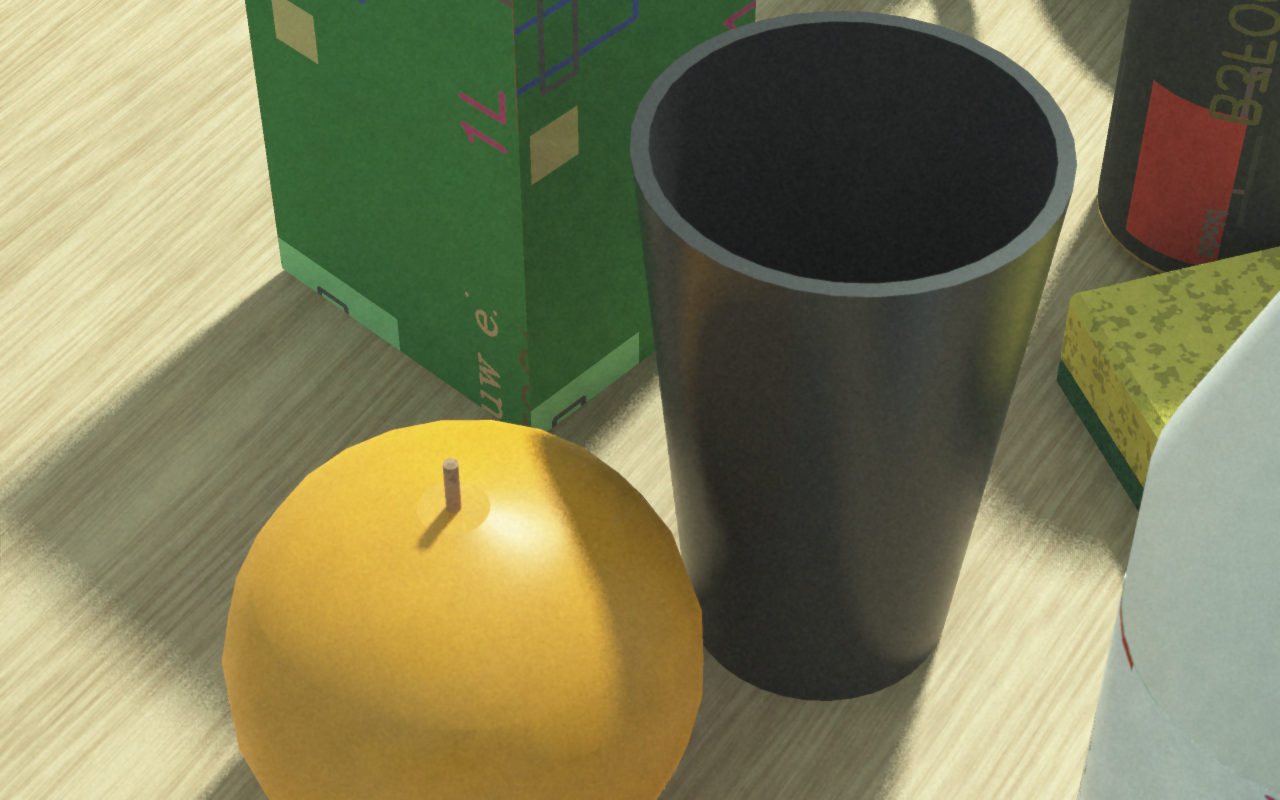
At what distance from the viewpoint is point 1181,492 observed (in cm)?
30.3

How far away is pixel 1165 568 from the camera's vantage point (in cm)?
30.6

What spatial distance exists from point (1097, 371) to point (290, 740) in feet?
0.63

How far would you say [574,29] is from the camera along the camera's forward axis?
0.45 m

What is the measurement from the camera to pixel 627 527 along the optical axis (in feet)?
1.32

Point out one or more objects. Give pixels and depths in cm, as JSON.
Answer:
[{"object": "cup", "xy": [835, 381], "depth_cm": 39.0}]

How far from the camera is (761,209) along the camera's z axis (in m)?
0.44

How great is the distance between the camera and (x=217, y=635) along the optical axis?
1.552 feet

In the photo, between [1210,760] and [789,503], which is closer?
[1210,760]

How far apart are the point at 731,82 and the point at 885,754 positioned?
0.13 m

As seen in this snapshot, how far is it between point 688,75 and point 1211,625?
15.3cm

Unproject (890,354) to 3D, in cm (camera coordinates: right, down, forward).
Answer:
(3.9, -0.7, 38.5)

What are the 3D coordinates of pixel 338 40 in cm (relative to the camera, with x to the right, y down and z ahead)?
(-5.8, -6.9, 47.6)

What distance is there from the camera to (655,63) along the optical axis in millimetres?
472

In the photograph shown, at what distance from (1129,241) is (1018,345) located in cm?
14.5

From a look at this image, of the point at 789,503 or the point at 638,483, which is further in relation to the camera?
the point at 638,483

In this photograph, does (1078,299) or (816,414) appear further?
(1078,299)

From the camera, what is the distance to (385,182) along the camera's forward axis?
19.40 inches
